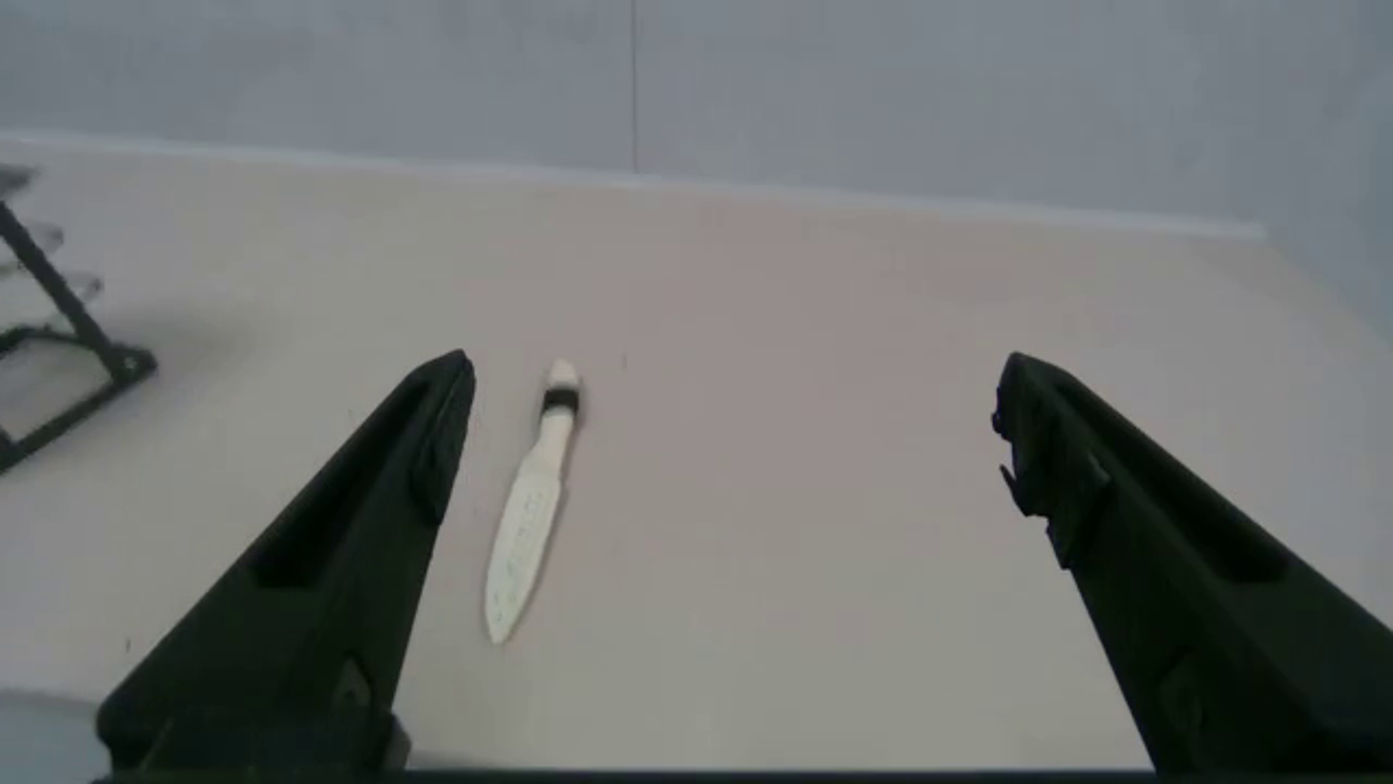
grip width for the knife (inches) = 1.1
